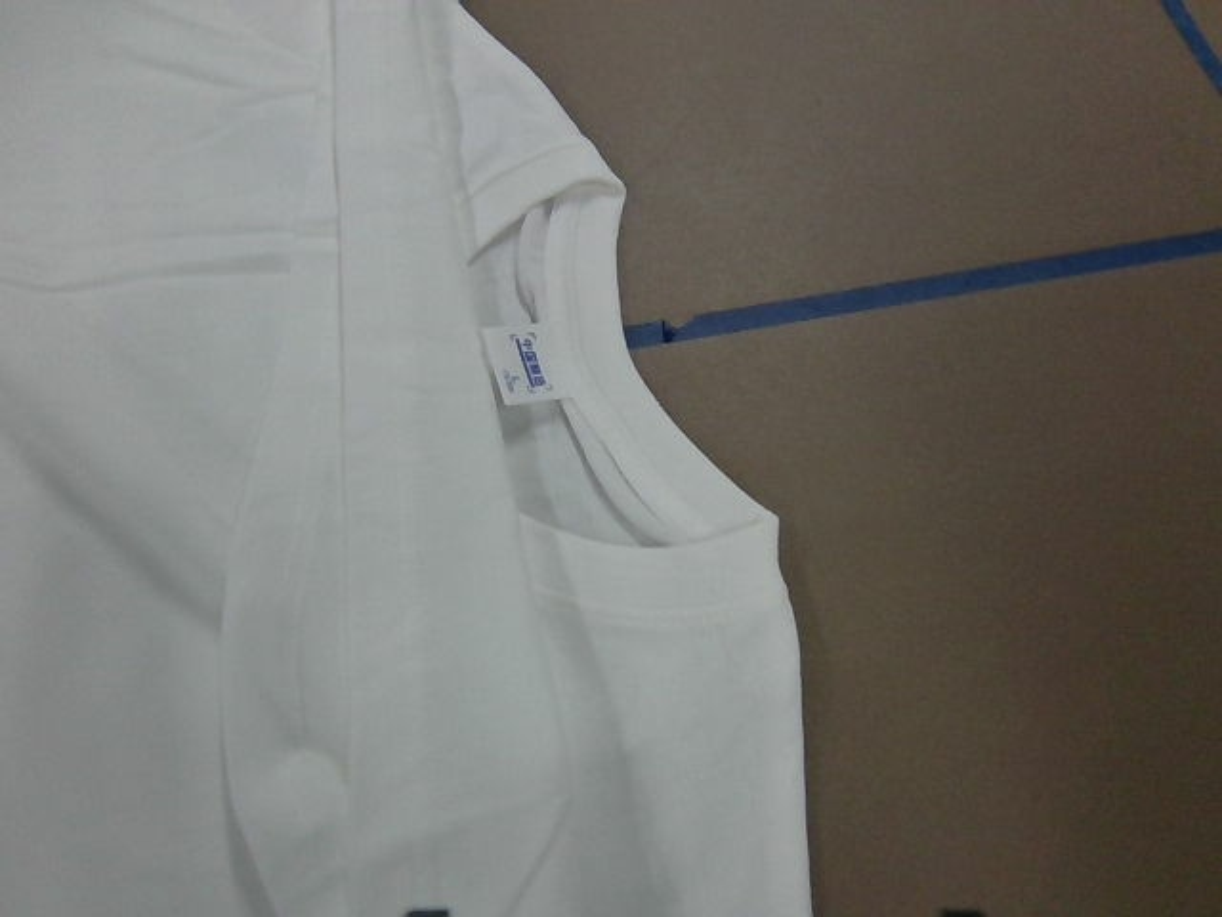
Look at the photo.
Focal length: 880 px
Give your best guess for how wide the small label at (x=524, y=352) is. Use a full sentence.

The estimated width of the small label at (x=524, y=352) is 25 millimeters.

